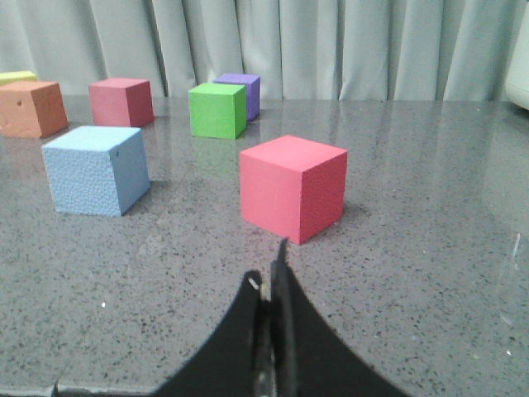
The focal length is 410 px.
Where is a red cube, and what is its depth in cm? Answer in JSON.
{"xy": [293, 177], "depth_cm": 28.6}
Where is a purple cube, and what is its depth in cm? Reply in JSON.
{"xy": [250, 80], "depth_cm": 61.0}
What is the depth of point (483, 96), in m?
0.731
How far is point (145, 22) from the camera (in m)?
0.712
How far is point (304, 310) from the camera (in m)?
0.089
